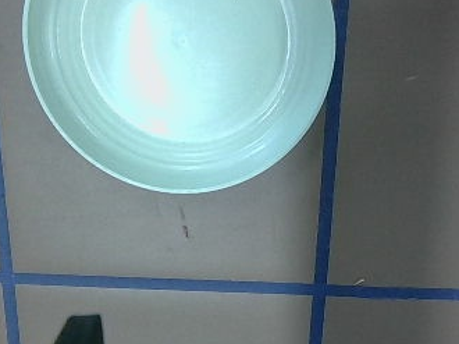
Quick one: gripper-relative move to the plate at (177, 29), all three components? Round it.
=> 7 cm left / 7 cm up / 28 cm forward
